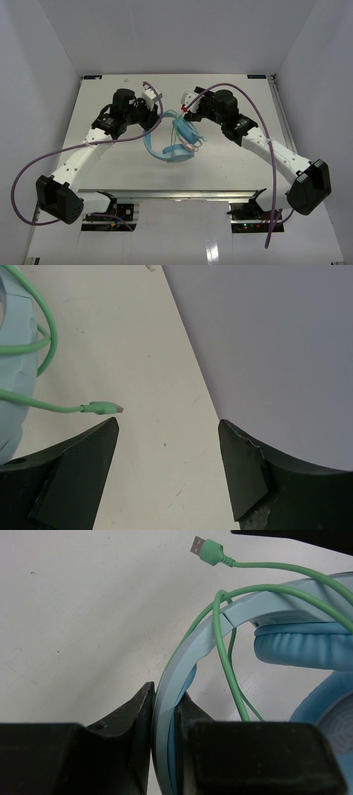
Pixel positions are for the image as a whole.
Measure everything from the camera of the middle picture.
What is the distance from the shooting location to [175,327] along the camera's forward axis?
59.7cm

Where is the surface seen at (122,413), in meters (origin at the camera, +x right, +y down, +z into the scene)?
(-0.107, 0.026, 0.430)

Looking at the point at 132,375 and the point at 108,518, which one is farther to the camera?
the point at 132,375

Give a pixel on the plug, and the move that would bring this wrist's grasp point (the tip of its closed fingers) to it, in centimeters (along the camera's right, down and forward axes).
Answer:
(102, 409), offset (-4.7, -1.1, 0.6)

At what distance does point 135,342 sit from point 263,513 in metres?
0.47

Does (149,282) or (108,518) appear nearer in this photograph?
(108,518)

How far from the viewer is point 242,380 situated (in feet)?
1.85

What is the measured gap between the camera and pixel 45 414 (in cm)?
33.5

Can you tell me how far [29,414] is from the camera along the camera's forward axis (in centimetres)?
32.3

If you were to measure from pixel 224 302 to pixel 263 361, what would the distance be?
0.583ft

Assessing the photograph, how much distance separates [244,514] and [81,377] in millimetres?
369

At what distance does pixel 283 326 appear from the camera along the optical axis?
466mm

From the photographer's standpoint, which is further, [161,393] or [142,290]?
[142,290]

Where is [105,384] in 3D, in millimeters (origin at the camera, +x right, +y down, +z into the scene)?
(-139, -31, 418)

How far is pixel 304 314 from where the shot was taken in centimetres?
43.5

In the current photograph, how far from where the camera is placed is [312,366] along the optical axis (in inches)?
17.73

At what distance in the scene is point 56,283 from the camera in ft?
1.30

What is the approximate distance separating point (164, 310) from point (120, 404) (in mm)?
304
